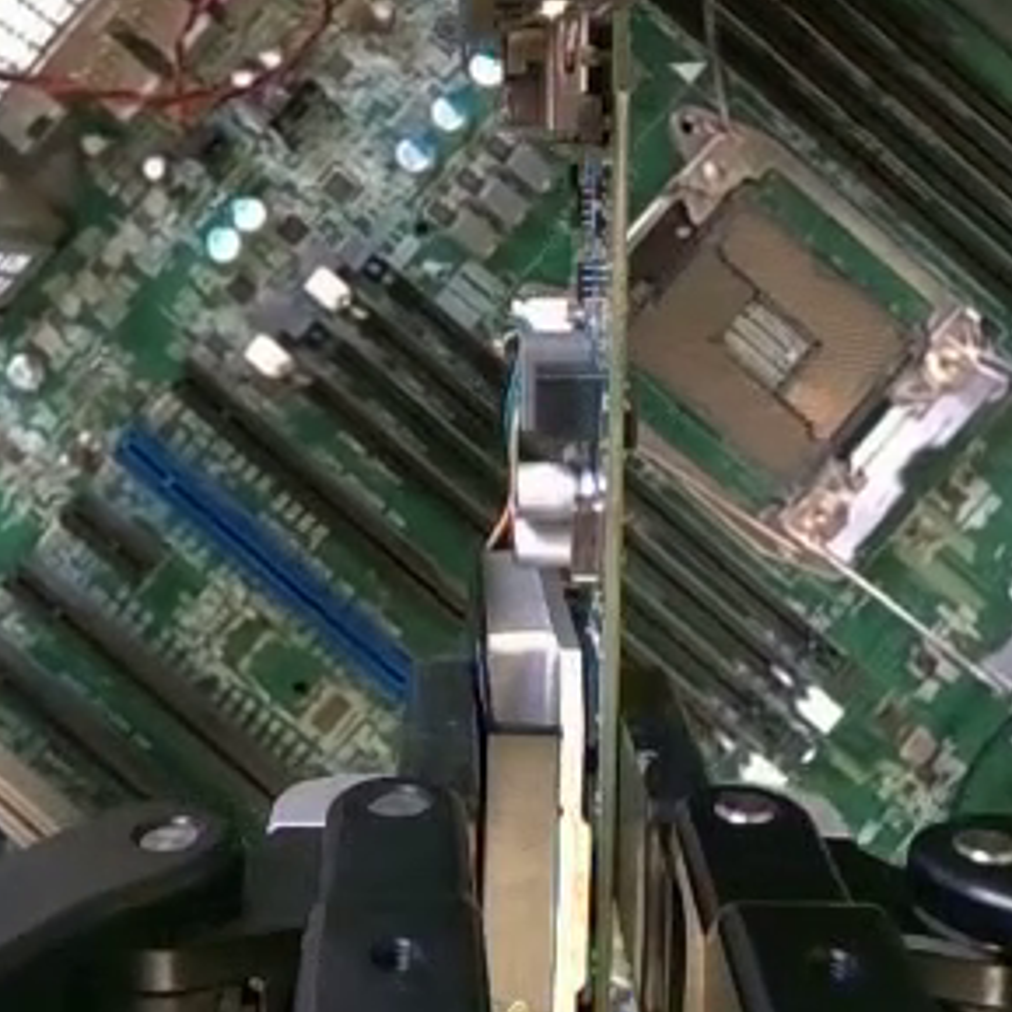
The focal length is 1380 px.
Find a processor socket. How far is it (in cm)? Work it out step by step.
Location: (754, 334)
Endpoints: (645, 246), (859, 421)
Apparent span = sqrt((859 - 645)^2 + (421 - 246)^2) = 276 px
Physical span: about 6.5 cm
Depth = focal length * physical span / apparent span = 1380 * 6.5 / 276 = 32.5 cm
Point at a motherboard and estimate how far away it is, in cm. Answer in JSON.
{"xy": [985, 439], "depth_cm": 32.6}
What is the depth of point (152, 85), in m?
0.316
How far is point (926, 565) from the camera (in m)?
0.326
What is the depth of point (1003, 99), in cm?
32.4
